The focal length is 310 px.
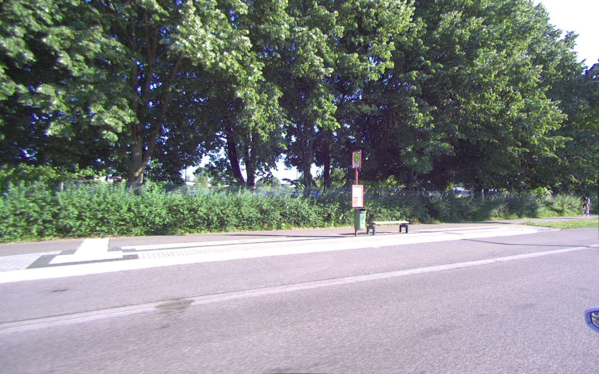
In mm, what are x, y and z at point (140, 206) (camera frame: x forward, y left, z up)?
(10345, 5443, -548)

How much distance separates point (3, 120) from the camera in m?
10.3

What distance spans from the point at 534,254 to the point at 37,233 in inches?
576

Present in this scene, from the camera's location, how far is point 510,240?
11346mm

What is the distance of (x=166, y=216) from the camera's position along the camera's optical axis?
1085cm

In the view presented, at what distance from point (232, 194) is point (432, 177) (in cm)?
2008

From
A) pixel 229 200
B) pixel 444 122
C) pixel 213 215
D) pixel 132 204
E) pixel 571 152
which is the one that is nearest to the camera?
pixel 132 204

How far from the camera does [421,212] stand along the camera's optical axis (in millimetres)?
17857

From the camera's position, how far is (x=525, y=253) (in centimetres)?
910

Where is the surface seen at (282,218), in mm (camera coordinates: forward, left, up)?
(13050, 834, -1202)

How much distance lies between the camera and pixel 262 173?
17.3 metres

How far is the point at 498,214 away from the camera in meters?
22.2

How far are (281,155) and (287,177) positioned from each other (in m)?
11.9

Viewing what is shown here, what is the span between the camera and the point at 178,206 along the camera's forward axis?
1094cm

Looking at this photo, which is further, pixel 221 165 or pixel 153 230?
pixel 221 165

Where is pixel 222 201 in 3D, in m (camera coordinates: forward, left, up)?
(12.10, 3.11, -0.47)

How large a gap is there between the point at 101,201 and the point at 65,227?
1.18m

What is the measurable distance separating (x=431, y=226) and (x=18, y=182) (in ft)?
51.4

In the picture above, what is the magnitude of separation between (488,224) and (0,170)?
20.2 m

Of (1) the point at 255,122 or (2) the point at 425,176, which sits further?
(2) the point at 425,176

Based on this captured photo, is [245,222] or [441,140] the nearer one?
[245,222]

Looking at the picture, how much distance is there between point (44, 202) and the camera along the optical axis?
9.31 meters

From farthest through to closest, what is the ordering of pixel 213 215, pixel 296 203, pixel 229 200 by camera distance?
pixel 296 203, pixel 229 200, pixel 213 215
